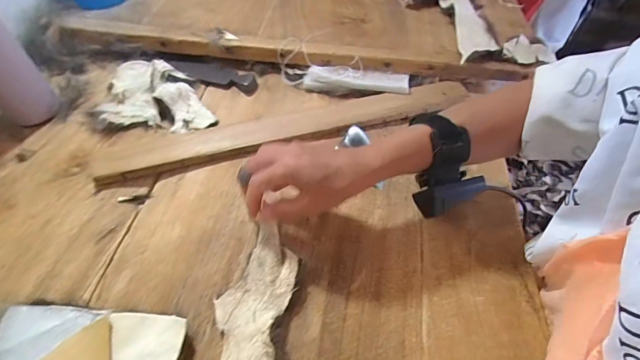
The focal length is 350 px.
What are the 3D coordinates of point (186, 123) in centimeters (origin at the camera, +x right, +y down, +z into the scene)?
(-17.6, -7.5, 46.0)

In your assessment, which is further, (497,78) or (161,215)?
(497,78)

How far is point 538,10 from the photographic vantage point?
0.716m

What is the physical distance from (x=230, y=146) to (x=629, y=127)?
1.212 ft

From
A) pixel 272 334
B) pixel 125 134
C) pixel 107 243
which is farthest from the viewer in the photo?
pixel 125 134

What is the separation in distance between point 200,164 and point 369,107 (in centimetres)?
23.4

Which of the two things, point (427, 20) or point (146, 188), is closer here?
point (146, 188)

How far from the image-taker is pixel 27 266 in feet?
1.129

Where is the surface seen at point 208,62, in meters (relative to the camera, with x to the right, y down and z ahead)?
(-0.169, -0.179, 0.529)

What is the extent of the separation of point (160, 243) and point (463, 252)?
0.318 metres

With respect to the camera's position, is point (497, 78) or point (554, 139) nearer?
point (554, 139)

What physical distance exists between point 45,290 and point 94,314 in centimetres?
6.7

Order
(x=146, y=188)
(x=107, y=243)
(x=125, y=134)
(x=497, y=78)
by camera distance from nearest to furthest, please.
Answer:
1. (x=107, y=243)
2. (x=146, y=188)
3. (x=125, y=134)
4. (x=497, y=78)

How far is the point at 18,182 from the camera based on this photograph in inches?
15.95

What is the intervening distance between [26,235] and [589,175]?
0.519 metres

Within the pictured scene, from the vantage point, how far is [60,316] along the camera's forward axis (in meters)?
0.305

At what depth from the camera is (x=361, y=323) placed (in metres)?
0.318

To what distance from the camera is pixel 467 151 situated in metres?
0.321

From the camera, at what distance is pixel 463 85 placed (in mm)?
510

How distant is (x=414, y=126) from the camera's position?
0.334m

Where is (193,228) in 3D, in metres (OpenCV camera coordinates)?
(-0.136, 0.053, 0.375)

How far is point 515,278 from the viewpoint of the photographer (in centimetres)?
34.7

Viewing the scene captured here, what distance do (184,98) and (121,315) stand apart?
0.289 metres
